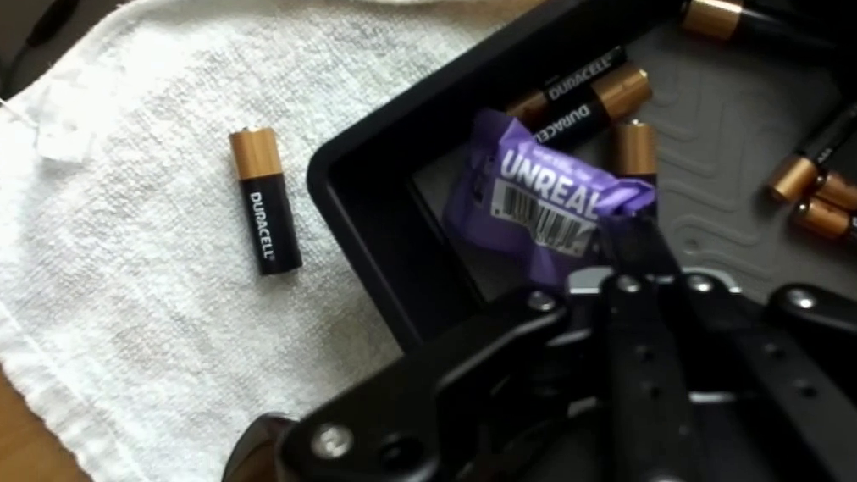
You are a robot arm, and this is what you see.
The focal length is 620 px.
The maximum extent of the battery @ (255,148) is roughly 5 centimetres.
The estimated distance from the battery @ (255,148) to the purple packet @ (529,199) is 9 centimetres.
